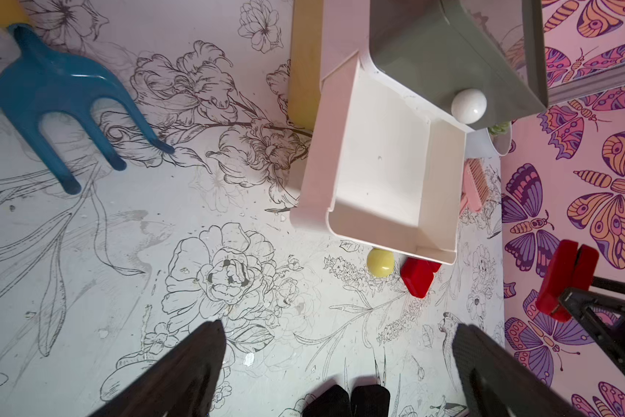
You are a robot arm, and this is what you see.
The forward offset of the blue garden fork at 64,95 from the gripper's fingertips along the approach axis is 13.9 cm.
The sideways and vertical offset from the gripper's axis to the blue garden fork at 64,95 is 21.1 cm left and 6.8 cm up.
